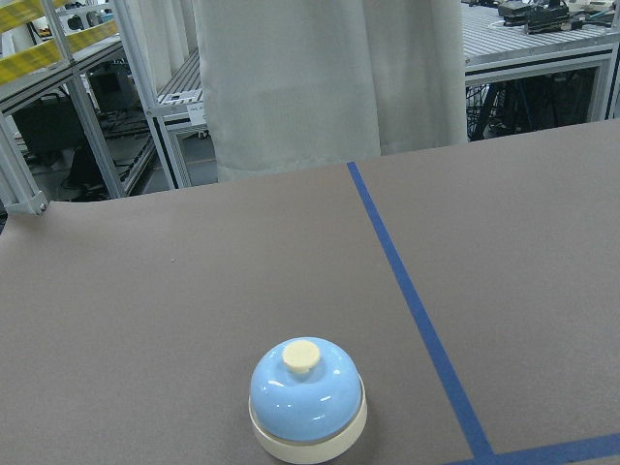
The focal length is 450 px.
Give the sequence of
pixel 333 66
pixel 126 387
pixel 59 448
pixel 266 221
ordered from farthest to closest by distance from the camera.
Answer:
pixel 333 66, pixel 266 221, pixel 126 387, pixel 59 448

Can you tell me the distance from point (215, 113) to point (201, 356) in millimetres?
860

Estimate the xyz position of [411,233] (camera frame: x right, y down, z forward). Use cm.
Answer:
(9.1, 0.0, 40.4)

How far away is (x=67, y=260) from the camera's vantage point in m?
0.455

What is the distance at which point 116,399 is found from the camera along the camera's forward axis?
0.289 meters

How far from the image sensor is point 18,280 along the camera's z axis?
435mm

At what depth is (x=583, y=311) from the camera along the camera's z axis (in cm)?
29.4

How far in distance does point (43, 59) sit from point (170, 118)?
1.186 meters

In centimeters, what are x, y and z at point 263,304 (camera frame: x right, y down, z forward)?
(-3.6, 5.5, 35.0)

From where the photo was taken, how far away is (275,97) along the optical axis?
3.483ft

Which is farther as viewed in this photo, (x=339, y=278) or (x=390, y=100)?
(x=390, y=100)

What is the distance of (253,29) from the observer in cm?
98.4

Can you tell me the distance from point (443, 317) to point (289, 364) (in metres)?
0.130

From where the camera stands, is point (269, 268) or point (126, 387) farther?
point (269, 268)

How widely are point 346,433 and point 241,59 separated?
0.942 m

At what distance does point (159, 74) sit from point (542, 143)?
1.067 m

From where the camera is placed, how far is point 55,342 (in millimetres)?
348

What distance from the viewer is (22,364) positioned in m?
0.330

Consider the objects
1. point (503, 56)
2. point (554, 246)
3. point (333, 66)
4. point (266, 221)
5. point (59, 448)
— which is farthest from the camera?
point (503, 56)

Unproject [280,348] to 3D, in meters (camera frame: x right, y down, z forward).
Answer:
(-0.016, 0.063, 0.250)

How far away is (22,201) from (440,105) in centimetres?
87.0

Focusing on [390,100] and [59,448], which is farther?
[390,100]

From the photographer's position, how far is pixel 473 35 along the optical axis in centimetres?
130.5
